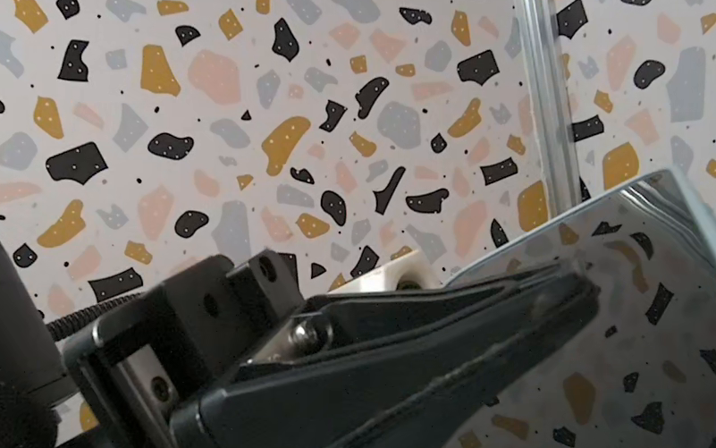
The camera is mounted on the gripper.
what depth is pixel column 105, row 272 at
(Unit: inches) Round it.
25
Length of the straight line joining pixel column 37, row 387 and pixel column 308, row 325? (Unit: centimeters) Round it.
9
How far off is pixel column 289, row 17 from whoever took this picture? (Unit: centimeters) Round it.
73
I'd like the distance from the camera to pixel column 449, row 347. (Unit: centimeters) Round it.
11
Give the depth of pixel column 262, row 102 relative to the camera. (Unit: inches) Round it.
28
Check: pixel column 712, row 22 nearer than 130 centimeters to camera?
Yes.
